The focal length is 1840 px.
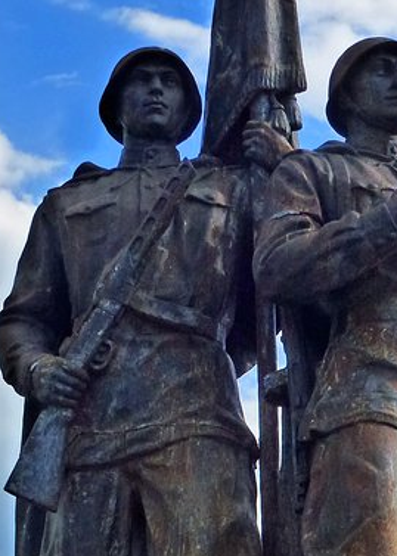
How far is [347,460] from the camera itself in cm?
813

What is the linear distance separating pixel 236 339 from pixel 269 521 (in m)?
1.18

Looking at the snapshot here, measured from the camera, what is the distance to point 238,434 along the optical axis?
28.4 feet

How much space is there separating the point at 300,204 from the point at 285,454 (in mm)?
1210

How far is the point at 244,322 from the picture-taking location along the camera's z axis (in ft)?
31.1

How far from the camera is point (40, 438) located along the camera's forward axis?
8664 millimetres

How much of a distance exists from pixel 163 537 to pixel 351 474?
93cm

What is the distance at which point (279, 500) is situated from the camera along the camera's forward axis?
28.4ft

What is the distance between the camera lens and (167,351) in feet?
29.1

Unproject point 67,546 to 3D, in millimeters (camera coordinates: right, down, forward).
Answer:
(-610, 1247, 8528)

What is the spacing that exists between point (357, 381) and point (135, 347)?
117 cm

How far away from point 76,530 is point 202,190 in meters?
1.91

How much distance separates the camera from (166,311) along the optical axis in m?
8.93

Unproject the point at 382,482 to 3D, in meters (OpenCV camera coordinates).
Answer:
(0.81, 0.90, 8.01)

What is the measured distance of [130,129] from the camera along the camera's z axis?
977 centimetres

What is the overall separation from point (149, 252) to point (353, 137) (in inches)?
47.8

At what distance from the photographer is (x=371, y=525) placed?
26.0ft

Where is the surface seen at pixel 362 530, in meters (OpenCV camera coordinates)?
(0.71, 1.09, 7.92)
